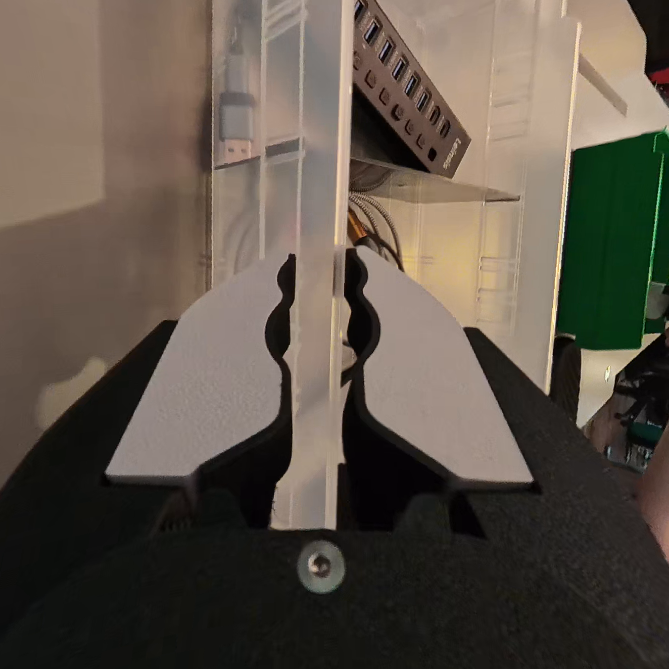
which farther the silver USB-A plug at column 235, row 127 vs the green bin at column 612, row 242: the green bin
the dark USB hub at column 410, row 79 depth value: 22.1 cm
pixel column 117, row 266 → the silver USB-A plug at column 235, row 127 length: 7.8 cm
